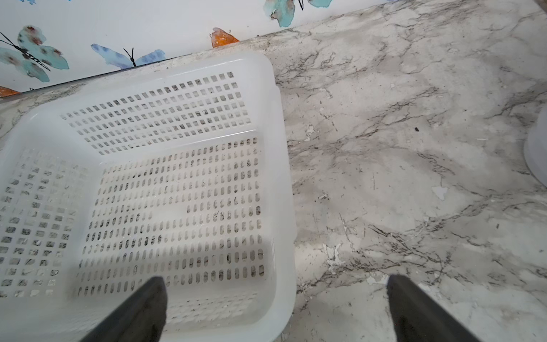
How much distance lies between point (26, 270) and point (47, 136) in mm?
152

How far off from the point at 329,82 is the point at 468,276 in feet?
0.874

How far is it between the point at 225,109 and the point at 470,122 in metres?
0.302

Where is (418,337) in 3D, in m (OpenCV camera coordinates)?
(0.049, 0.052, 0.085)

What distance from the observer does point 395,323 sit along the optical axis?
0.099 metres

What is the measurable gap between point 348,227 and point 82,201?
1.180ft

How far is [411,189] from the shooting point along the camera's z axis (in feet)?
0.908

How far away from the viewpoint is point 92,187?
1.169ft

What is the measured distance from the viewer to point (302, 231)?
11.16 inches

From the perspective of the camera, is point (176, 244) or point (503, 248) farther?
point (176, 244)

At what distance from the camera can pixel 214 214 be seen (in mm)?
309

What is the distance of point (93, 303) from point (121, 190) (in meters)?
0.134

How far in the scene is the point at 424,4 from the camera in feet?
1.229

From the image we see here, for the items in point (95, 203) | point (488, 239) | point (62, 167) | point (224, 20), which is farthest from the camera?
point (224, 20)

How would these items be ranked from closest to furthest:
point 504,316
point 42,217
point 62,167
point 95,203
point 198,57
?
point 504,316, point 42,217, point 62,167, point 95,203, point 198,57

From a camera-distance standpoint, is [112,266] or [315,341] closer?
[315,341]

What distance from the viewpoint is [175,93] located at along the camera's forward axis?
0.975 feet

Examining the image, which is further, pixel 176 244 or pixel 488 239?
pixel 176 244

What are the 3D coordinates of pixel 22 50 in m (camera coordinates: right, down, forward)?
(-0.492, -0.220, 0.455)

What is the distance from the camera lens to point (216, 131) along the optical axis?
343 millimetres

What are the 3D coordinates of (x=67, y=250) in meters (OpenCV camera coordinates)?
(-0.265, 0.094, 0.315)

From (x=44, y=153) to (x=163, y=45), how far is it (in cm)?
26.2

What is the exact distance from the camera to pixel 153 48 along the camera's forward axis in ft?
1.491
